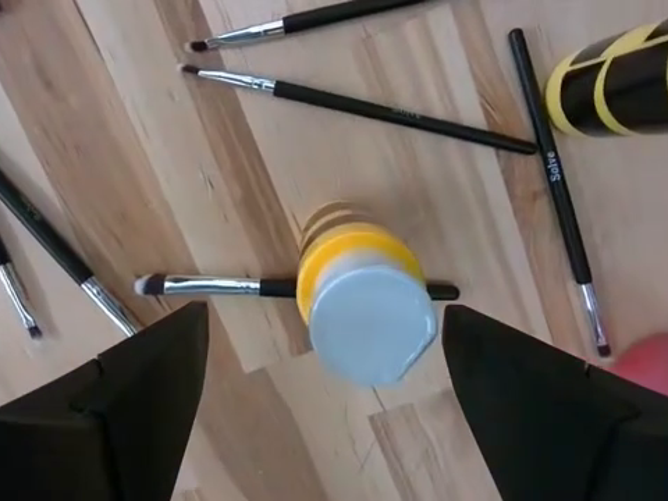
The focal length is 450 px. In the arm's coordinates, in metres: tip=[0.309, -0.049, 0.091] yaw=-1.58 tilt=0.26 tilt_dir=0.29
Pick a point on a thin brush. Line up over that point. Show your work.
Thin brush: at (156, 284)
Where the gripper would land: (329, 332)
Offset right in the picture ≈ -0.074 m
Offset up in the picture ≈ -0.002 m
Picture right, in the arm's axes = (cos(yaw), sin(yaw)) = (cos(-1.58), sin(-1.58)) = (-0.009, -1.000)
Picture up, in the arm's axes = (-sin(yaw), cos(yaw)) = (1.000, -0.009)
Move = offset right × picture right + offset up × picture up = -0.074 × (-0.009, -1.000) + (-0.002) × (1.000, -0.009) = (-0.001, 0.074) m
New position = tip + move = (0.309, -0.049) + (-0.001, 0.074) = (0.308, 0.025) m
Length of the move = √((-0.001)² + 0.074²) = 0.074 m
Lined up before moving (within 0.02 m)? 0.074 ≥ 0.02, so no
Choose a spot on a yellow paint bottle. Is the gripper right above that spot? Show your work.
Yellow paint bottle: at (642, 84)
Where the gripper would land: (329, 332)
Offset right in the picture ≈ 0.086 m
Offset up in the picture ≈ 0.065 m
Picture right, in the arm's axes = (cos(yaw), sin(yaw)) = (cos(-1.58), sin(-1.58)) = (-0.009, -1.000)
Picture up, in the arm's axes = (-sin(yaw), cos(yaw)) = (1.000, -0.009)
Move = offset right × picture right + offset up × picture up = 0.086 × (-0.009, -1.000) + 0.065 × (1.000, -0.009) = (0.064, -0.087) m
New position = tip + move = (0.309, -0.049) + (0.064, -0.087) = (0.373, -0.136) m
Length of the move = √(0.064² + (-0.087)²) = 0.108 m
Lined up (within 0.02 m)? 0.108 ≥ 0.02, so no
